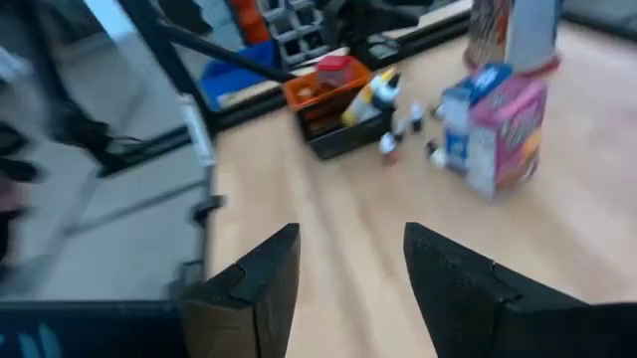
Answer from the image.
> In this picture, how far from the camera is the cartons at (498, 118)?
About 31.1 cm.
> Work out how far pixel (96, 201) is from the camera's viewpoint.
About 245.7 cm.
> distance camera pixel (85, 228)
About 224.0 cm.
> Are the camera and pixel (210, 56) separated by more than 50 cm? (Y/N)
Y.
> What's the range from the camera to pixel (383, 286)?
About 35.6 cm.
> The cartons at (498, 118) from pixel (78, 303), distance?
About 35.0 cm.
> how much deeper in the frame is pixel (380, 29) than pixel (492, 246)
About 6.1 cm.
